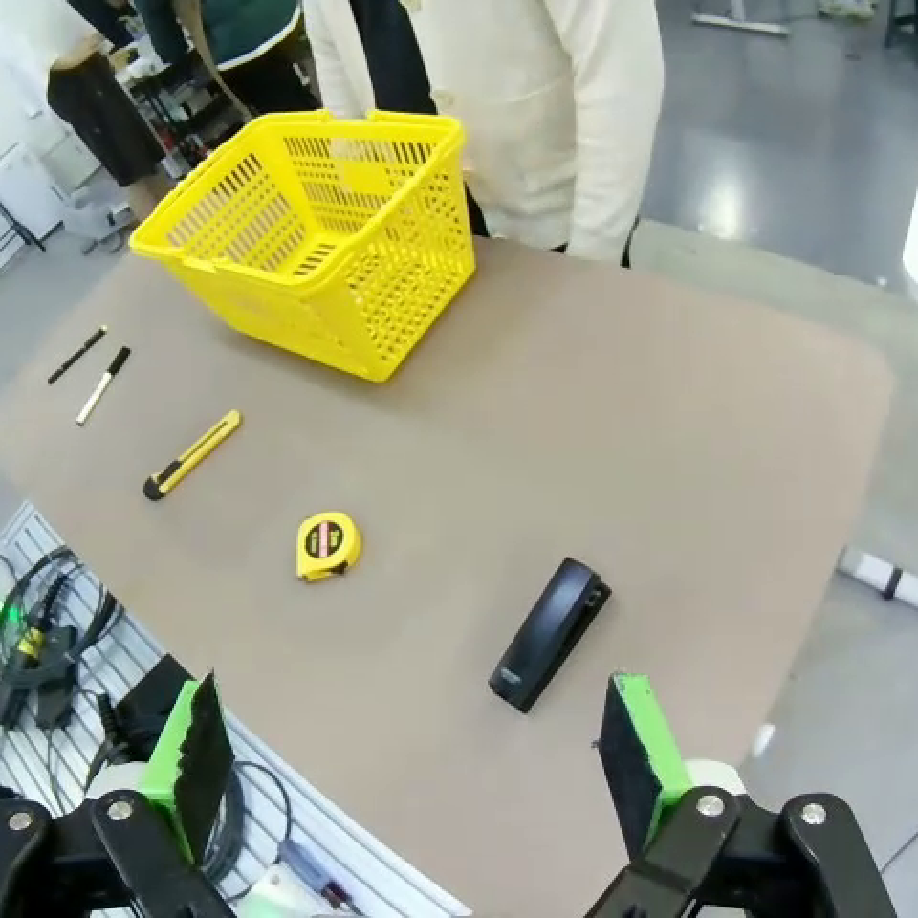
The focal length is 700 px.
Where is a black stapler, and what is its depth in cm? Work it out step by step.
Pixel: (572, 597)
Edges: (504, 700), (590, 571)
Apparent span = sqrt((590 - 504)^2 + (700 - 571)^2) = 155 px
True span ≈ 11.3 cm
Depth = focal length * true span / apparent span = 700 * 11.3 / 155 = 51.0 cm
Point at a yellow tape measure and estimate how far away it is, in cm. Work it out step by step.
Pixel: (326, 549)
Edges: (328, 513), (328, 576)
Apparent span = 576 - 513 = 63 px
True span ≈ 6.0 cm
Depth = focal length * true span / apparent span = 700 * 6.0 / 63 = 66.7 cm
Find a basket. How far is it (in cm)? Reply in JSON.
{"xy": [318, 230], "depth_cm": 91.1}
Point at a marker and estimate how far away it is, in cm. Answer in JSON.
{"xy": [123, 354], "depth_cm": 96.0}
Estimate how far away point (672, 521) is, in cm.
54.3
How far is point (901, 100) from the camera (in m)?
1.949
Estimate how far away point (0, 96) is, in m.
3.296
